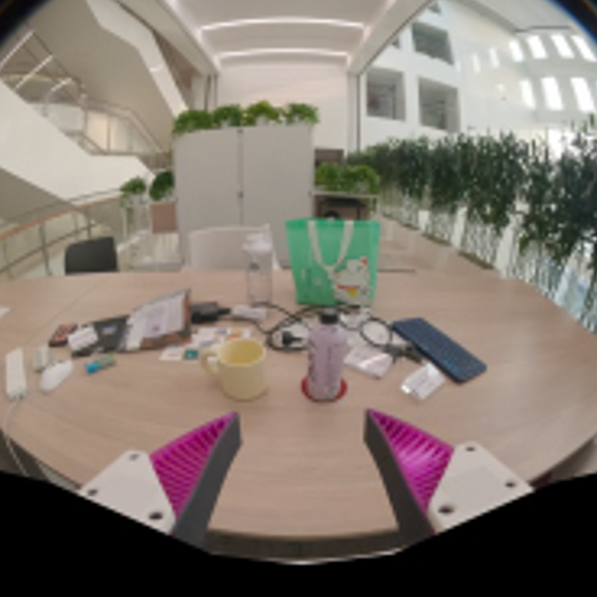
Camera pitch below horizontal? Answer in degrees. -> 24
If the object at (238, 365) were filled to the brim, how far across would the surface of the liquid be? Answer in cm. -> 8.6
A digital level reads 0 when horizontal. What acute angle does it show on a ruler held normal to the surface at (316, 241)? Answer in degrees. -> 2
